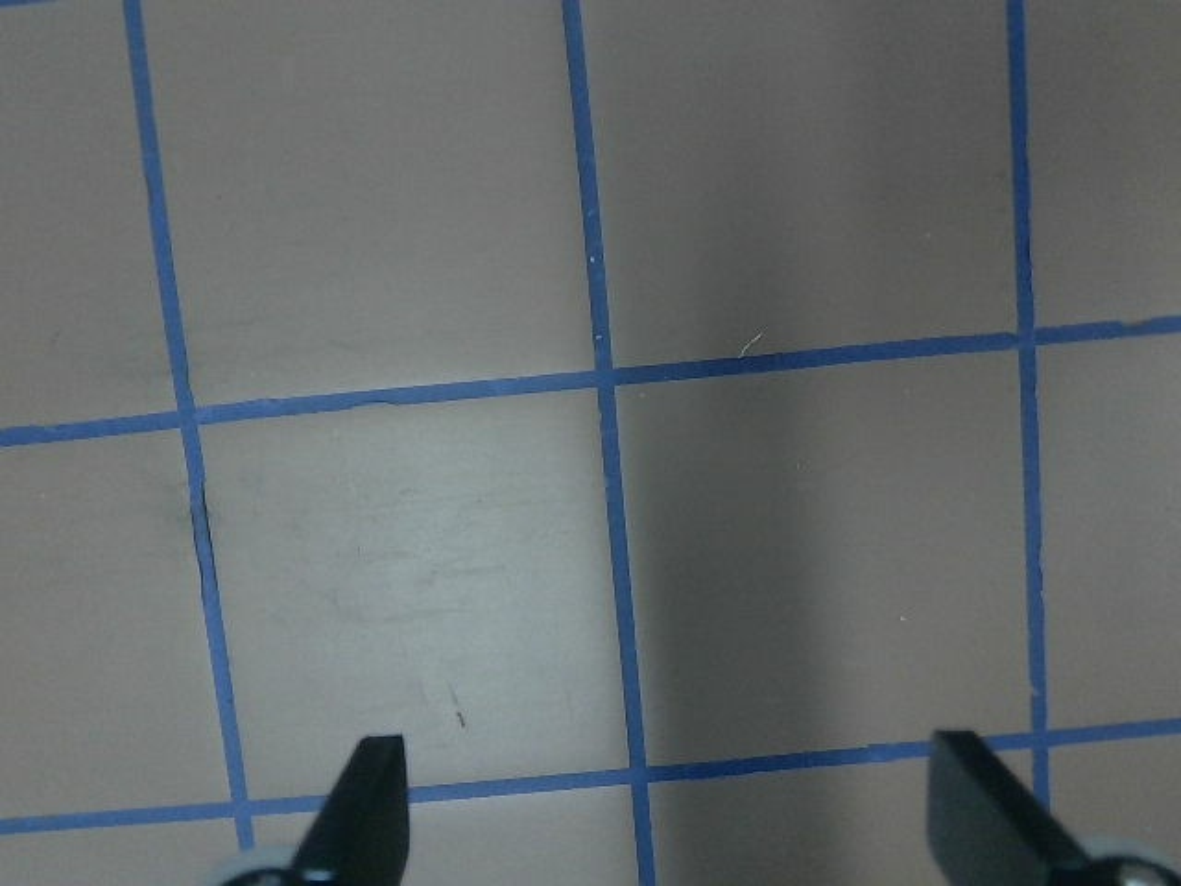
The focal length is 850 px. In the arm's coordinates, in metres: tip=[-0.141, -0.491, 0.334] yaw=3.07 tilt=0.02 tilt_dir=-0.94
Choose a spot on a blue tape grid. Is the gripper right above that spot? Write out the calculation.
Blue tape grid: at (600, 370)
Where the gripper would land: (624, 491)
Offset right in the image ≈ -0.013 m
Offset up in the image ≈ 0.071 m
Image right, in the arm's axes = (cos(yaw), sin(yaw)) = (cos(3.07), sin(3.07)) = (-0.997, 0.072)
Image up, in the arm's axes = (-sin(yaw), cos(yaw)) = (-0.072, -0.997)
Move = offset right * image right + offset up * image up = -0.013 * (-0.997, 0.072) + 0.071 * (-0.072, -0.997) = (0.008, -0.072) m
Target = tip + move = (-0.141, -0.491) + (0.008, -0.072) = (-0.133, -0.563) m
Length of the move = sqrt(0.008^2 + (-0.072)^2) = 0.072 m
Lined up (within 0.02 m)? 0.072 >= 0.02, so no
